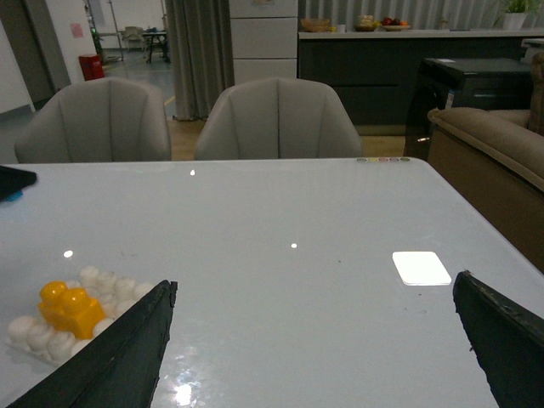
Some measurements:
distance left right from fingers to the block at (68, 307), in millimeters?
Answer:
left: 228
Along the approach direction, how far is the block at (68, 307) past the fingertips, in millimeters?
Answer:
182
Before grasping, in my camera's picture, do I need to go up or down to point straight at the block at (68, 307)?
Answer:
down
